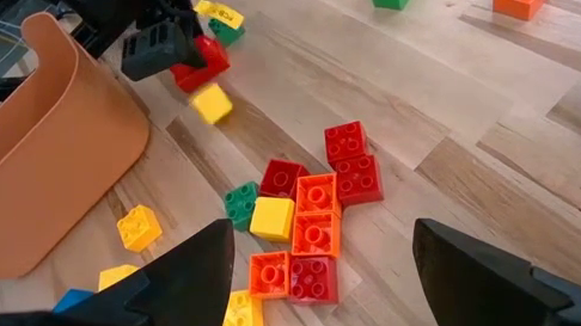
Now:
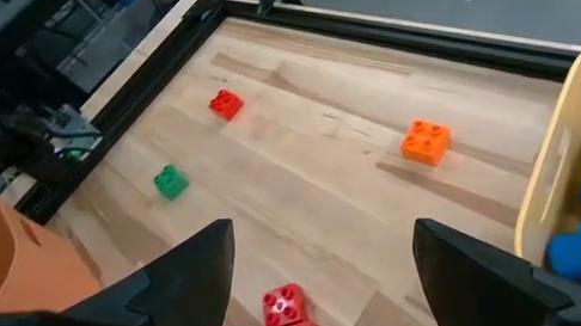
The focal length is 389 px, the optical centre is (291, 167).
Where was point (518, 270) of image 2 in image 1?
on the gripper
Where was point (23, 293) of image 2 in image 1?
[83, 102]
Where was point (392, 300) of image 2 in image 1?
[462, 145]
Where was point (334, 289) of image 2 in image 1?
[398, 133]
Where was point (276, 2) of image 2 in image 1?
out of view
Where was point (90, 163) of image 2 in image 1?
[136, 7]
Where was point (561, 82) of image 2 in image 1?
out of view
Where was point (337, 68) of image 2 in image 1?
out of view
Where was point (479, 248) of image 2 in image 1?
on the gripper
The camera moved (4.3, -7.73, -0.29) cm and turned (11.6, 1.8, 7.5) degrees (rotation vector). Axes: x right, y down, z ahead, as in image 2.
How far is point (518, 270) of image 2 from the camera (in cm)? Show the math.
Same point in image 1: it moves with the camera, so can't triangulate
Depth ≈ 7.2 cm
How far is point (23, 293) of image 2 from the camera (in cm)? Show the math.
Same point in image 1: (83, 102)
Lens distortion: small
Corrected for the turn = (83, 102) rotated by (-11.6, -1.8, -7.5) degrees = (67, 209)
Shift in y = 209 - 293 = -84 px
Pixels from centre = 209 - 167 = 42 px
Depth = (focal length · move down - pixels from centre · move ahead) / shift = (389 · (-7.73) - 42 · (-0.29)) / (-84) = (-3006.97 - (-12.18)) / (-84) = -2994.79 / (-84) = 35.7 cm
